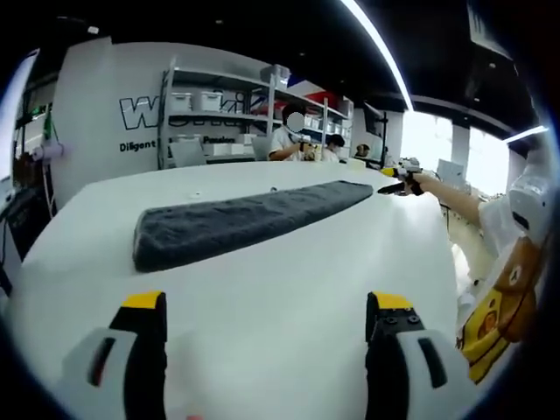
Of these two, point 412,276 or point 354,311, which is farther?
point 412,276

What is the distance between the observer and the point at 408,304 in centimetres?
7.8

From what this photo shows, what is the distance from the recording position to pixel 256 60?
8.691ft

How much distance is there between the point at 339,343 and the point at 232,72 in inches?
137.61

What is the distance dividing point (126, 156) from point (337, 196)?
102.01 inches

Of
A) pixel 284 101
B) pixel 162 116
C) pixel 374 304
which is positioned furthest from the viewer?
pixel 284 101

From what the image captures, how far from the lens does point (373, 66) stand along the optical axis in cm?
274.9

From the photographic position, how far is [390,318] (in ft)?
0.228

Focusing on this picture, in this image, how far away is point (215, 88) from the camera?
7.613 feet

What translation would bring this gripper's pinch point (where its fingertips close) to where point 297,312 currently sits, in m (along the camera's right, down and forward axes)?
(0.023, 0.045, 0.030)

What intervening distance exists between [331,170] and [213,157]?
5.175ft

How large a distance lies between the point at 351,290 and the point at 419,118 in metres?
6.740

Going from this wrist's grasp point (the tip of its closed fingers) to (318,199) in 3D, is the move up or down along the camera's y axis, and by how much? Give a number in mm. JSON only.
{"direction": "up", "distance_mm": 78}

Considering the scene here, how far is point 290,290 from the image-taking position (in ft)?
0.603

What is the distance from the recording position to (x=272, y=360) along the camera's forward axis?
0.106 m

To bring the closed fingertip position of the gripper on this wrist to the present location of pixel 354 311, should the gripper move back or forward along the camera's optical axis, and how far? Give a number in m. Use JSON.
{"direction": "forward", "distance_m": 0.028}

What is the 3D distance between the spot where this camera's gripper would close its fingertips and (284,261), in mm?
110

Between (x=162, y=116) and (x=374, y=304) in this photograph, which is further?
(x=162, y=116)

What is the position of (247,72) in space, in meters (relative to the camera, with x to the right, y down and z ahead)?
(-0.525, -2.530, 2.625)

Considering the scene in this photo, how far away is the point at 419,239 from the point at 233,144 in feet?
7.905

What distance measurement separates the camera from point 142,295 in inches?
3.30

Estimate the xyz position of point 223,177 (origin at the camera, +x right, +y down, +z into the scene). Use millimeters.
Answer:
(-209, -136, 707)

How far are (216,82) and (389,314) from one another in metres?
2.932

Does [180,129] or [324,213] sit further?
[180,129]

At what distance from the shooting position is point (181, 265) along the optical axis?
7.91 inches

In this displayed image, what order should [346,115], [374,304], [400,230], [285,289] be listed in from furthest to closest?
[346,115] → [400,230] → [285,289] → [374,304]

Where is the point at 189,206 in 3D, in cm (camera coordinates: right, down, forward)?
(-16.7, -0.8, 32.9)
